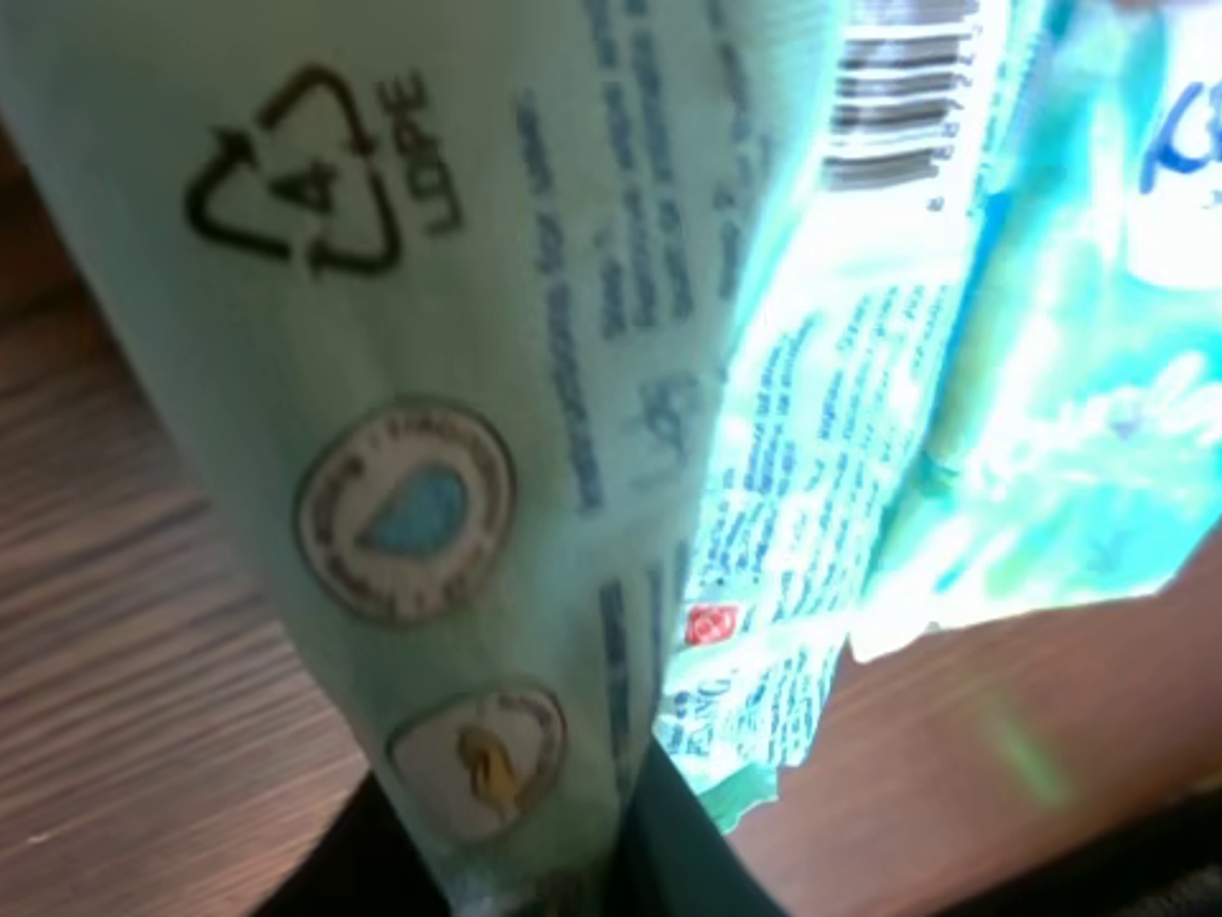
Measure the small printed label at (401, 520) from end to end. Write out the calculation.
Physical size ≈ 1.5 cm
Endpoints: (331, 591), (493, 429)
Apparent size = √((493 − 331)² + (591 − 429)²) = 229 px
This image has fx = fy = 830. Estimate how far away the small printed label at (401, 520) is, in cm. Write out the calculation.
Depth = focal length × physical size ÷ apparent size = 830 × 1.5 ÷ 229 = 5.4 cm
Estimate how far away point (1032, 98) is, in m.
0.063
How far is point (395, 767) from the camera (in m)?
0.061
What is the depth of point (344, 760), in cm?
13.2
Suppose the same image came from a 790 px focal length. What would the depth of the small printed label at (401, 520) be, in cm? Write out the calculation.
Depth = focal length × physical size ÷ apparent size = 790 × 1.5 ÷ 229 = 5.2 cm
